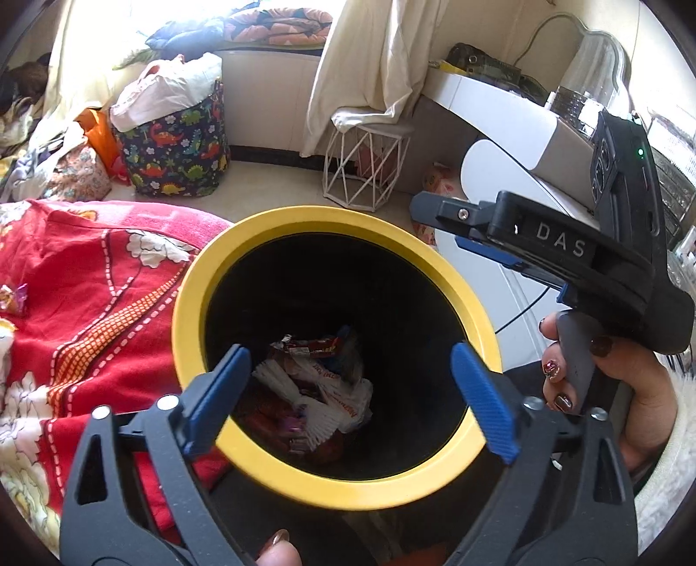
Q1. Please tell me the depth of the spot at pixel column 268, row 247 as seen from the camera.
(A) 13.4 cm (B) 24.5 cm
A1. B

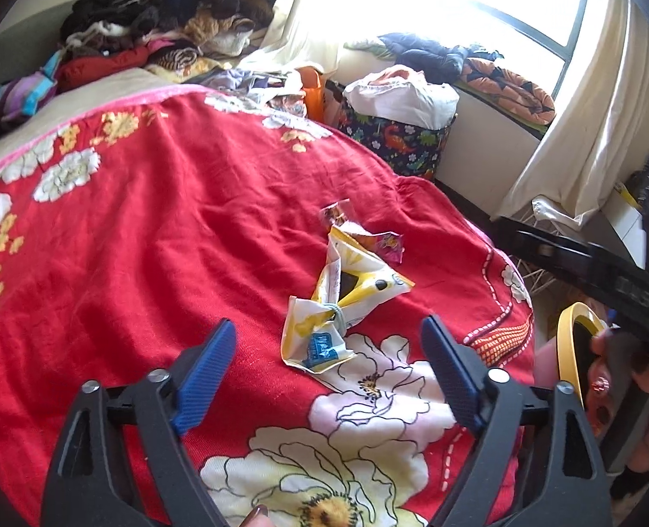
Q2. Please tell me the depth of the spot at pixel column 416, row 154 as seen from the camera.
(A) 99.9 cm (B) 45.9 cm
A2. A

